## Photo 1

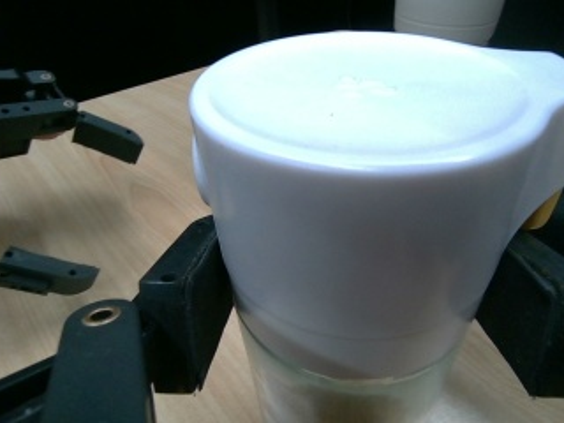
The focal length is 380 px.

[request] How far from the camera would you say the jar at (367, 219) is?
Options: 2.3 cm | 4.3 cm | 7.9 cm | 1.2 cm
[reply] 4.3 cm
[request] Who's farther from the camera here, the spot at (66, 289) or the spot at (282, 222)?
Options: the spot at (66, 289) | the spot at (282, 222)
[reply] the spot at (66, 289)
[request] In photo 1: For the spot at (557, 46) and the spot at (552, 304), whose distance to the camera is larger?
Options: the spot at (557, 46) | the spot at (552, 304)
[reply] the spot at (557, 46)
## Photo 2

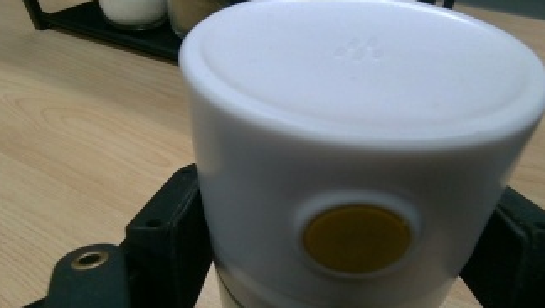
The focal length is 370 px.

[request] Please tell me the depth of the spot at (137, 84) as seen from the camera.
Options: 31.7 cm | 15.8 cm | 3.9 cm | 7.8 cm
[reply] 31.7 cm
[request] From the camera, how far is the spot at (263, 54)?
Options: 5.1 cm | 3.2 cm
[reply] 5.1 cm
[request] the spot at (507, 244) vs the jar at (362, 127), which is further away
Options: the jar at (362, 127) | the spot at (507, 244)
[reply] the spot at (507, 244)
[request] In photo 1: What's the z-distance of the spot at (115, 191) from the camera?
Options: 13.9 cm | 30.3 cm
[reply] 30.3 cm
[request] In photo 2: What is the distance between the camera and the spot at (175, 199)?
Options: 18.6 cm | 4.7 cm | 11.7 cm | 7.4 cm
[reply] 7.4 cm
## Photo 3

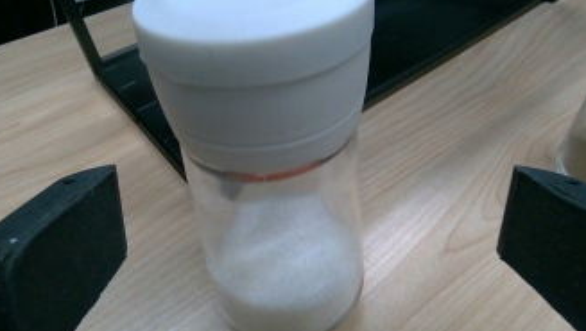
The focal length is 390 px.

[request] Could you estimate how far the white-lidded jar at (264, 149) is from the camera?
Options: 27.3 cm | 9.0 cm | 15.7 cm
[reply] 9.0 cm
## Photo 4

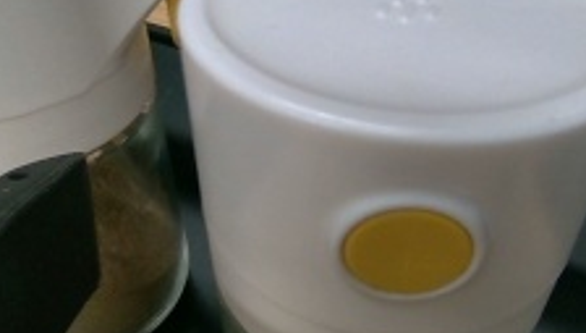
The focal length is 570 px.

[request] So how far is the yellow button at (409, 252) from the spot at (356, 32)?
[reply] 2.6 cm
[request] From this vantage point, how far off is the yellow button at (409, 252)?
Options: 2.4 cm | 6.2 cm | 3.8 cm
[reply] 6.2 cm
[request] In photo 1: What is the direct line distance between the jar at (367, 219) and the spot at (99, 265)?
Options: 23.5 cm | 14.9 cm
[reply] 23.5 cm
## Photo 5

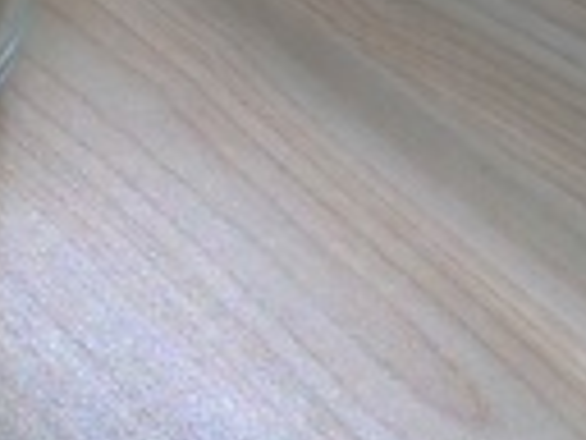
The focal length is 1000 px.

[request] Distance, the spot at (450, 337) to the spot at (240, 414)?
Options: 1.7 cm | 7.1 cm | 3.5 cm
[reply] 3.5 cm
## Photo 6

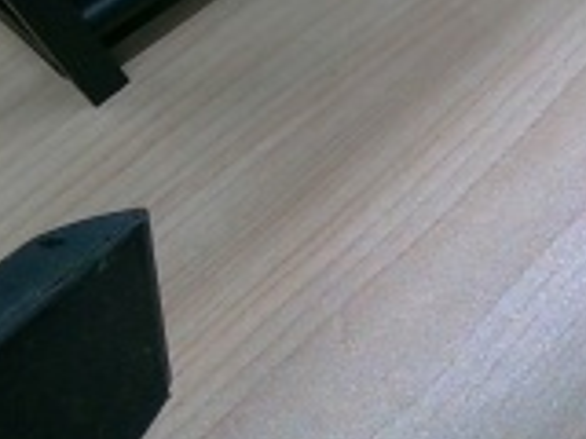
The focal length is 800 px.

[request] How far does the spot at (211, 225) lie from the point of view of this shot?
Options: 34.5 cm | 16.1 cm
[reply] 16.1 cm
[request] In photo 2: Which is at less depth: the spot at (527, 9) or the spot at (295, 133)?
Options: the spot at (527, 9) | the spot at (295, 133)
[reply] the spot at (295, 133)
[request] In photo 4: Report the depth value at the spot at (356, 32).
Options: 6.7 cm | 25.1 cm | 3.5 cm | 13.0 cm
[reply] 6.7 cm
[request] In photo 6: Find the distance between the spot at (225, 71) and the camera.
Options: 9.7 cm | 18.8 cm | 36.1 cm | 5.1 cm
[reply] 18.8 cm
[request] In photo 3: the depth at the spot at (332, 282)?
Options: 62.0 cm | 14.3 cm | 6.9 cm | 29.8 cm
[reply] 14.3 cm
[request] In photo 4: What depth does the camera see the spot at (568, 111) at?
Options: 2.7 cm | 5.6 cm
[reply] 5.6 cm
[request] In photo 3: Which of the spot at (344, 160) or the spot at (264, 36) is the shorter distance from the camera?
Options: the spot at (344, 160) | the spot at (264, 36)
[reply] the spot at (264, 36)
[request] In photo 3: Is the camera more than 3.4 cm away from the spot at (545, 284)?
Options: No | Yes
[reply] Yes
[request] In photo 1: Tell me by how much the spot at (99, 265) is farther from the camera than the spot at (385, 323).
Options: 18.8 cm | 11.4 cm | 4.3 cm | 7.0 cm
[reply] 18.8 cm
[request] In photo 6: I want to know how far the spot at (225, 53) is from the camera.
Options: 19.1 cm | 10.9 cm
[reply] 19.1 cm
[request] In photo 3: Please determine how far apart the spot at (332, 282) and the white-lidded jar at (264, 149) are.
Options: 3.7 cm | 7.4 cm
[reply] 7.4 cm
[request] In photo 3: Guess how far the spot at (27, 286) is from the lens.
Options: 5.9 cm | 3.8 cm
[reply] 5.9 cm
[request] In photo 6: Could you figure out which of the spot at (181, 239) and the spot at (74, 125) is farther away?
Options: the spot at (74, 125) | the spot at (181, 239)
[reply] the spot at (74, 125)
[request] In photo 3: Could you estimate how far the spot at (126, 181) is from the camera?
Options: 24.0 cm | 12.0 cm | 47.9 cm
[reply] 24.0 cm
